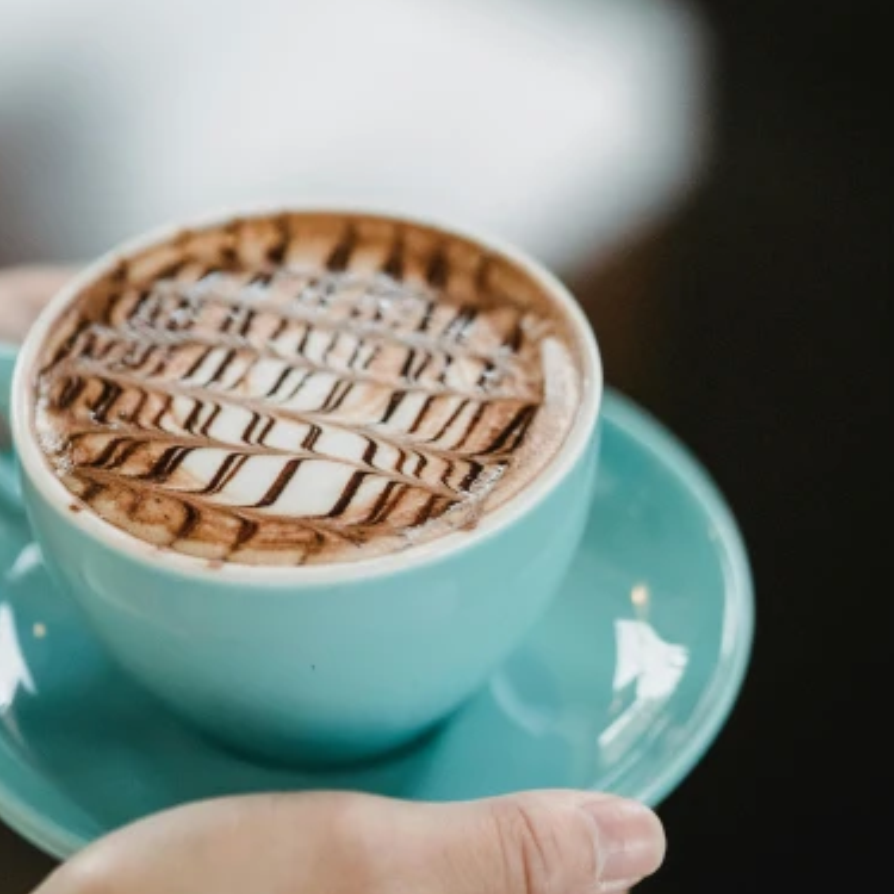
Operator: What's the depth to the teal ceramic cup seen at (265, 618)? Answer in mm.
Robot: About 415 mm.
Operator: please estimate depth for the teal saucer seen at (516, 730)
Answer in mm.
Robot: About 465 mm.
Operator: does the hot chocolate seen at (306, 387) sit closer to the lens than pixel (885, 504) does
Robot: Yes.
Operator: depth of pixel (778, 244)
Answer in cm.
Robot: About 62.5 cm.
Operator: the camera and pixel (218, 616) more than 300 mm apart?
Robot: Yes.
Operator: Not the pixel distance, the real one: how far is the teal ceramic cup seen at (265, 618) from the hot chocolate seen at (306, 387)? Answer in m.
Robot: About 0.054 m.
